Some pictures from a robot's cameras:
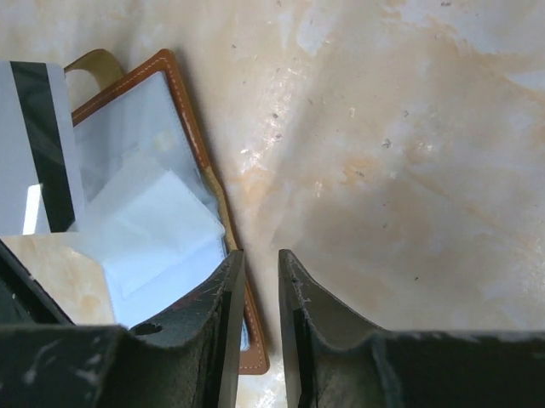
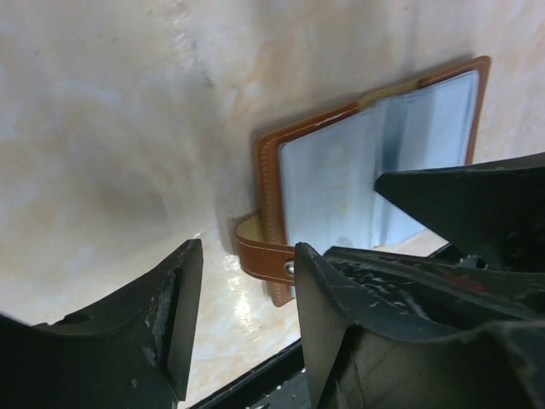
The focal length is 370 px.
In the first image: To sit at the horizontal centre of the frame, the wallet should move right.
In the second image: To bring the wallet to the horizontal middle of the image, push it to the left.
